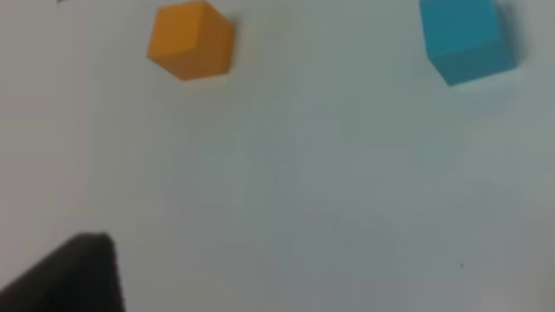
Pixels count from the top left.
* **est. distance the cyan block at (466, 36) to the orange block at (192, 36) (centimeters):** 18.9
* **depth order the orange block at (192, 36) vs the cyan block at (466, 36) - farther:** orange block
* **the orange block at (192, 36) width (centimeters):** 5.6
